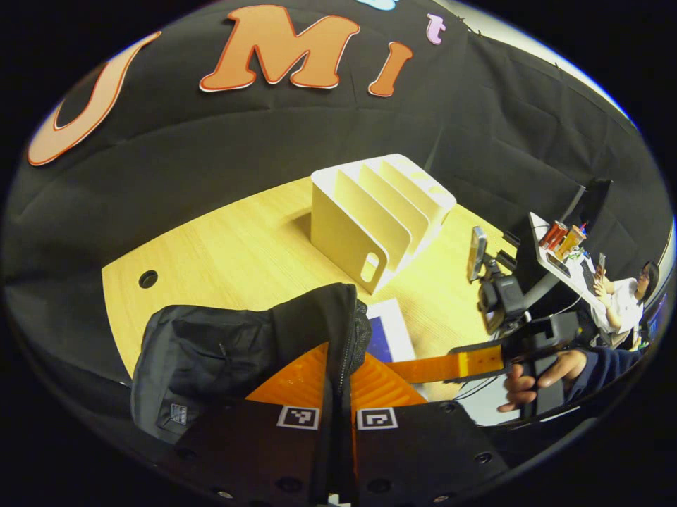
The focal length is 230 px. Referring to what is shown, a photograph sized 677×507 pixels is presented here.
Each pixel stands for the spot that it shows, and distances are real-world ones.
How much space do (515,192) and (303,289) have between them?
1178 millimetres

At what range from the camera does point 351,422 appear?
0.063 meters

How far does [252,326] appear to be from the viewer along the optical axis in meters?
0.321

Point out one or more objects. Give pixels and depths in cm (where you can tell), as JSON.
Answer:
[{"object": "black schoolbag", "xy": [217, 351]}, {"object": "white bookshelf", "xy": [373, 208], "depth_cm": 48.8}]

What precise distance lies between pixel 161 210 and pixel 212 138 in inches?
10.69

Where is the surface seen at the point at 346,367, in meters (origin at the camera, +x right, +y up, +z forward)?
(0.004, -0.067, 0.104)

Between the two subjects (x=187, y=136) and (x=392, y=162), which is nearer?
(x=187, y=136)

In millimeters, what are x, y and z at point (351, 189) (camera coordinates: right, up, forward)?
(31, 171, 512)

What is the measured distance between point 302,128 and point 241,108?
228mm

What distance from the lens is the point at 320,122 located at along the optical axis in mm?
605

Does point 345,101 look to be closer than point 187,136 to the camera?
No

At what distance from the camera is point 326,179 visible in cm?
50.7

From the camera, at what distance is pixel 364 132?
2.500ft

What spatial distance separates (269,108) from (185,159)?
0.871 feet

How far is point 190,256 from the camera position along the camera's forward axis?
52.5 cm

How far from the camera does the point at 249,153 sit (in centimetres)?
55.5

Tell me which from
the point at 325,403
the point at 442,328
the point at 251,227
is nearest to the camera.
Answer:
the point at 325,403

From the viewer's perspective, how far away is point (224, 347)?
0.940ft
